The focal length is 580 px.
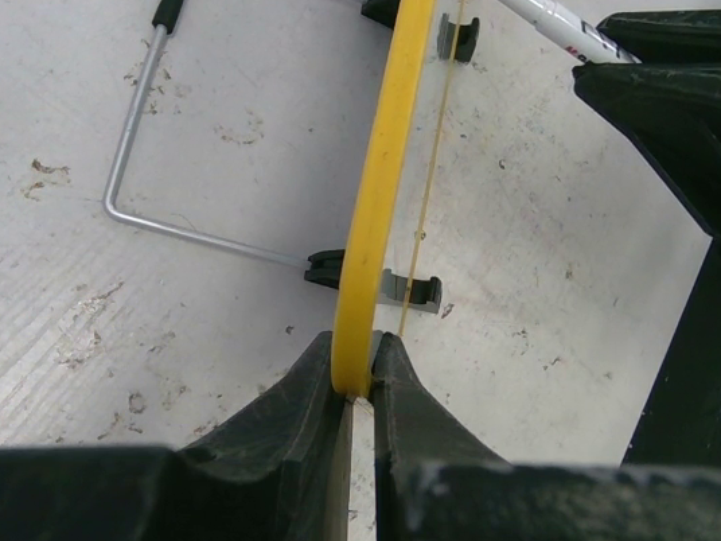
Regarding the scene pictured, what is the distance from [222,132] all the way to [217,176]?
0.075ft

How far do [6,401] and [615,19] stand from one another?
0.863ft

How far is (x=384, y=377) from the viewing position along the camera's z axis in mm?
109

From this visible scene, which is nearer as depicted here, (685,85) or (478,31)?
(685,85)

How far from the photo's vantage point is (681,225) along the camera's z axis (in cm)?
41.8

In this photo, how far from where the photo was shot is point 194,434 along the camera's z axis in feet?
0.851

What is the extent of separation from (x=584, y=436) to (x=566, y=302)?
0.083 m

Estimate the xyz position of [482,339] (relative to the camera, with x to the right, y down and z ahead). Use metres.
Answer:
(0.070, 0.040, 0.331)

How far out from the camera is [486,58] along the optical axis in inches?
14.46

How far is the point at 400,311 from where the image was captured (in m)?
0.313

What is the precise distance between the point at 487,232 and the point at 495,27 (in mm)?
138

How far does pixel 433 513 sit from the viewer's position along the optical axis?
0.031 m

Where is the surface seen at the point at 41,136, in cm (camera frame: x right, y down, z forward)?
(-13.8, -5.8, 25.5)

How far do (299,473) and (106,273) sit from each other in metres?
0.217

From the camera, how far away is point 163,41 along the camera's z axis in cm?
28.3

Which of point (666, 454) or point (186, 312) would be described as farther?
point (666, 454)

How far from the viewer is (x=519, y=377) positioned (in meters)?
0.337

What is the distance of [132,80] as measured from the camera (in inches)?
10.82

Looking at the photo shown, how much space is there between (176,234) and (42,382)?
3.26 inches

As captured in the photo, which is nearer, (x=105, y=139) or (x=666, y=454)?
(x=105, y=139)

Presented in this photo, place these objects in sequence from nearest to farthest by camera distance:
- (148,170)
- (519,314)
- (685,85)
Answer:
(685,85) → (148,170) → (519,314)

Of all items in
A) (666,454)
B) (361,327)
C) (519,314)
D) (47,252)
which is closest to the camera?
(361,327)

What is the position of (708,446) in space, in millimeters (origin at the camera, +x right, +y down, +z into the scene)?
(240, 121, 389)
